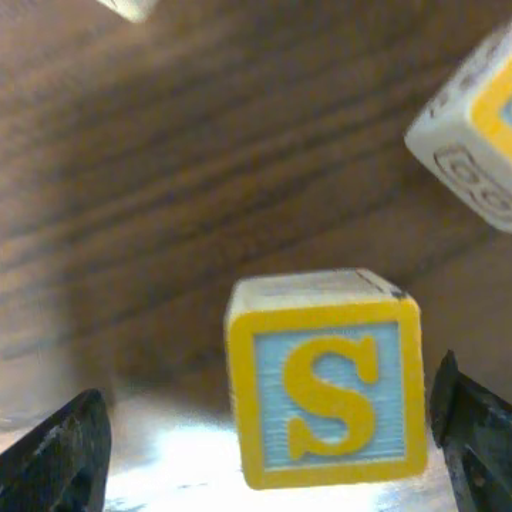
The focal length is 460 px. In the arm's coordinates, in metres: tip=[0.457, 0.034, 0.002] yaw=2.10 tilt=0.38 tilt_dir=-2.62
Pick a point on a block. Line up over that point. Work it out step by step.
Block: pixel (323, 326)
Where the gripper would land: (259, 423)
Error right in the picture ≈ 0.010 m
Error up in the picture ≈ 0.024 m
Picture right, in the arm's axes = (cos(yaw), sin(yaw)) = (cos(2.10), sin(2.10)) = (-0.505, 0.863)
Picture up, in the arm's axes = (-sin(yaw), cos(yaw)) = (-0.863, -0.505)
Move = error right × picture right + error up × picture up = 0.010 × (-0.505, 0.863) + 0.024 × (-0.863, -0.505) = (-0.026, -0.003) m
Target = tip + move = (0.457, 0.034) + (-0.026, -0.003) = (0.431, 0.031) m
Length of the move = √((-0.026)² + (-0.003)²) = 0.026 m
Lined up before moving (within 0.02 m)? 0.026 ≥ 0.02, so no
